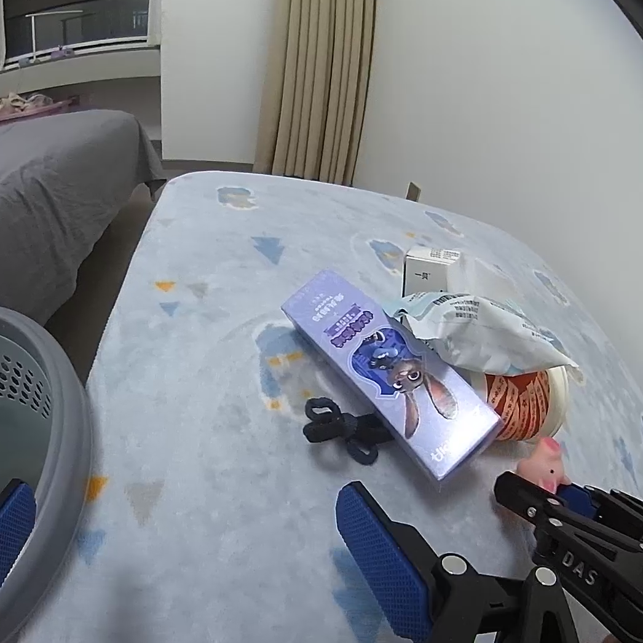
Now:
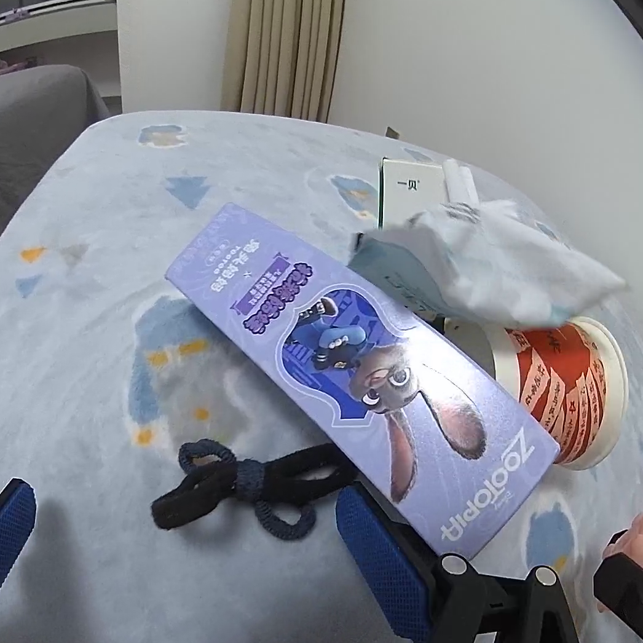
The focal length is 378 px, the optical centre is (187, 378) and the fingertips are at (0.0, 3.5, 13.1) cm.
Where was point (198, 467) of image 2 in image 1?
[318, 414]
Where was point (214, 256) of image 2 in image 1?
[315, 300]
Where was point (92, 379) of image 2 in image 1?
[234, 372]
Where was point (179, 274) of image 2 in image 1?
[291, 308]
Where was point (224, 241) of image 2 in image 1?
[323, 292]
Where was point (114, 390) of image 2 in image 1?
[250, 379]
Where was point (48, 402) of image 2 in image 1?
[207, 384]
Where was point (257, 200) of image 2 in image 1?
[320, 260]
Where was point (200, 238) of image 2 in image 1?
[306, 287]
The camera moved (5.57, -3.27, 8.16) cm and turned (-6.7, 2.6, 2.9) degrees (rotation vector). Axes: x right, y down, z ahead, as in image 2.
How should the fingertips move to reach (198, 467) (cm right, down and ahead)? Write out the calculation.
Same point in image 1: (318, 414)
Lens distortion: small
With the camera's turn undone = (318, 414) rotated by (6.7, -2.6, -2.9) degrees = (299, 363)
Disparity in y = 363 - 467 = -104 px
Pixels from centre = 363 - 378 = -15 px
Depth = (focal length * move down - pixels from centre * move ahead) / disparity = (378 * (-3.27) - (-15) * 8.16) / (-104) = (-1236.06 - (-122.4)) / (-104) = -1113.66 / (-104) = 10.7 cm
Right of the camera = (x - centre x) * depth / focal length = (198 - 187) * 10.7 / 378 = 0.3 cm
Down from the camera = (y - centre y) * depth / focal length = (467 - 378) * 10.7 / 378 = 2.5 cm
Offset = (right, down, depth) - fingertips = (0.3, 2.5, 10.7) - (0.0, 3.5, 13.1) = (0.3, -1.0, -2.4) cm
Between the fingers? maybe
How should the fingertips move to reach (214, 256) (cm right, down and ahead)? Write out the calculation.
Same point in image 1: (315, 300)
Lens distortion: too large to triangulate
Depth: about 14.1 cm
Right of the camera = (x - centre x) * depth / focal length = (214 - 187) * 14.1 / 378 = 1.0 cm
Down from the camera = (y - centre y) * depth / focal length = (256 - 378) * 14.1 / 378 = -4.6 cm
Offset = (right, down, depth) - fingertips = (1.0, -4.6, 14.1) - (0.0, 3.5, 13.1) = (1.0, -8.1, 1.0) cm
Between the fingers? no
